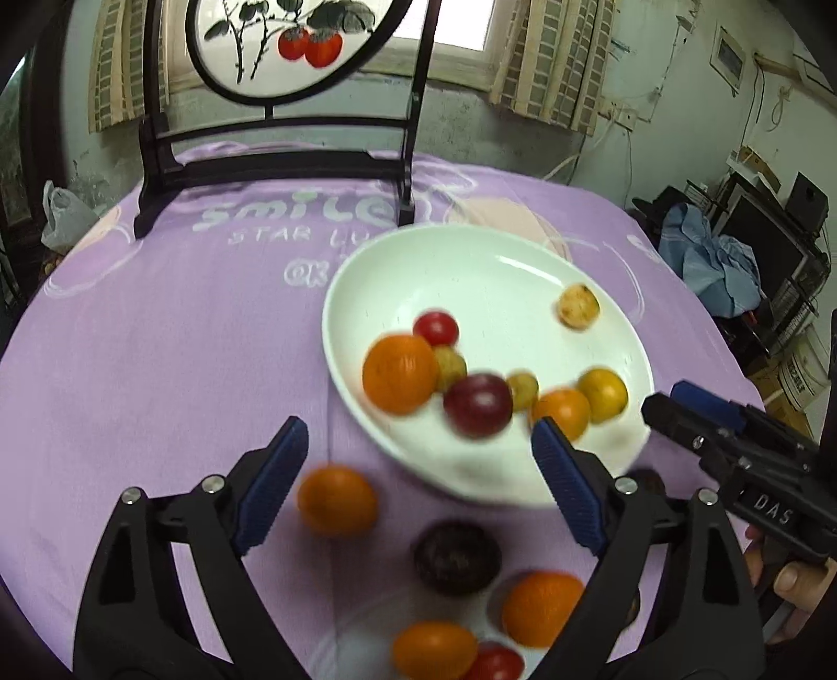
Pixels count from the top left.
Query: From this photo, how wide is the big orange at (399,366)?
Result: Approximately 4.1 centimetres.
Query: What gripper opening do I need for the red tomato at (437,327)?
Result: Approximately 2.9 centimetres.
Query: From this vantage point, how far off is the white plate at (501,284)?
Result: I'd say 28.6 centimetres.
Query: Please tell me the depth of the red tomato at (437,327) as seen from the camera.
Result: The camera is 20.4 centimetres from the red tomato at (437,327).
